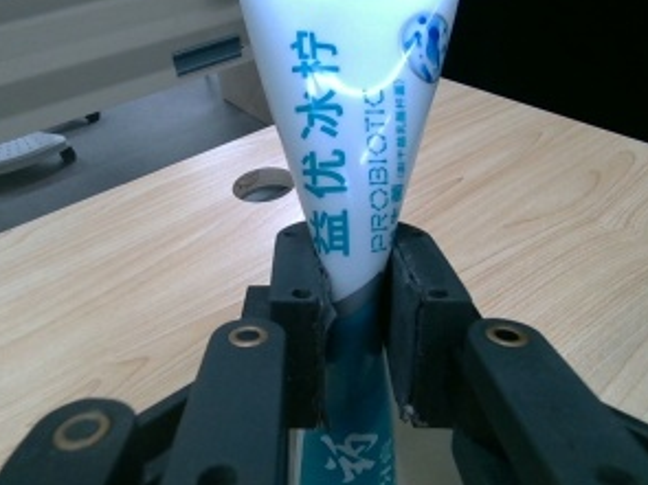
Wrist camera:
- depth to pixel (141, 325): 266 millimetres.
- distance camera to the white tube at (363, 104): 75 millimetres.
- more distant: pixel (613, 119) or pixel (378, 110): Pixel (613, 119).
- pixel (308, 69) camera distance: 74 millimetres.
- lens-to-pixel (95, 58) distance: 1179 millimetres.
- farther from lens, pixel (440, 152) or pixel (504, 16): Pixel (504, 16).
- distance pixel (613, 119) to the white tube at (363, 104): 1258 millimetres.
